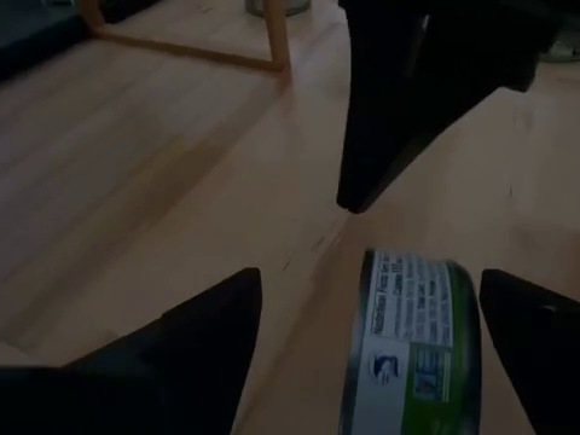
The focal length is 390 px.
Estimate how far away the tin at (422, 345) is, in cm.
10.1
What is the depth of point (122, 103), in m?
0.344
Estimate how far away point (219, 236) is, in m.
0.236
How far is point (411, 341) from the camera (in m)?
0.100
